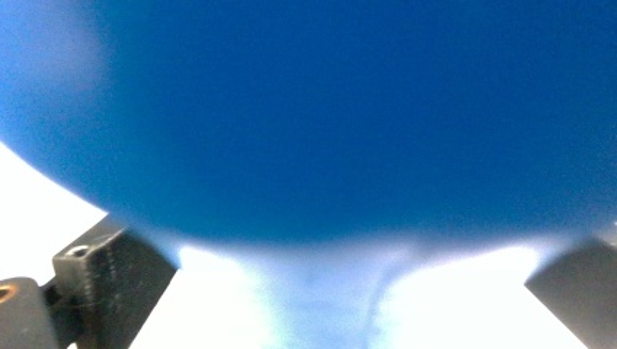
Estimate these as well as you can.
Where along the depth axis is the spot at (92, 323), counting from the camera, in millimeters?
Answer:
The depth is 60 millimeters.
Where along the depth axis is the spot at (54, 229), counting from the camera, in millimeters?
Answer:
The depth is 196 millimeters.
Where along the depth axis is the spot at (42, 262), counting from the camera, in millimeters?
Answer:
The depth is 181 millimeters.
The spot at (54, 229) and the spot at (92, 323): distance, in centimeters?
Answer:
My estimate is 17.9 centimeters.
